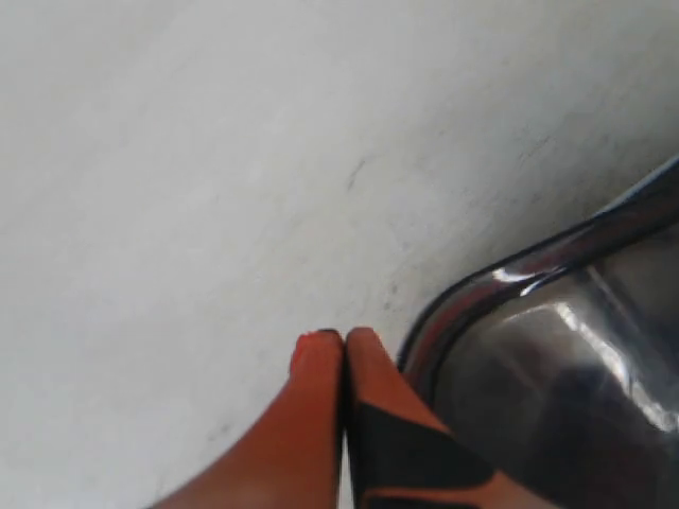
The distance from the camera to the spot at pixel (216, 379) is 8.1 in.
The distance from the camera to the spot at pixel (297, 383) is 3.6 in.
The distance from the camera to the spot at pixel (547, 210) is 8.8 in.
